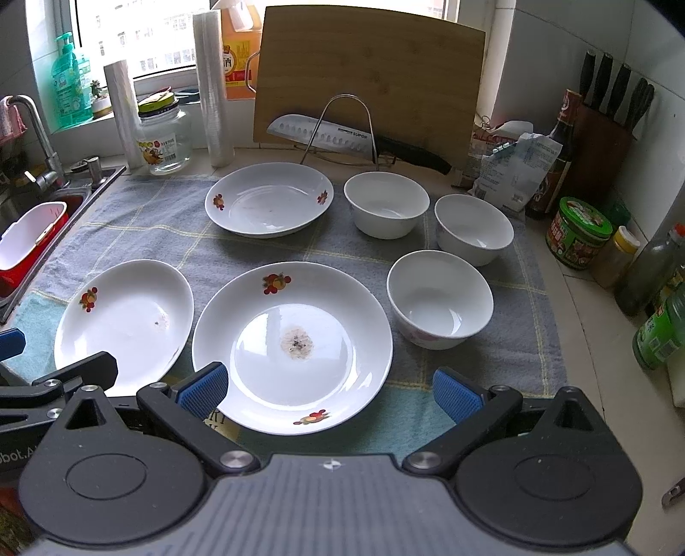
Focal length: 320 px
camera-to-point column 484, row 398 distance: 0.09m
est. distance point column 475, row 435 to point column 484, row 398: 0.03m
depth of point column 180, row 266: 0.37m
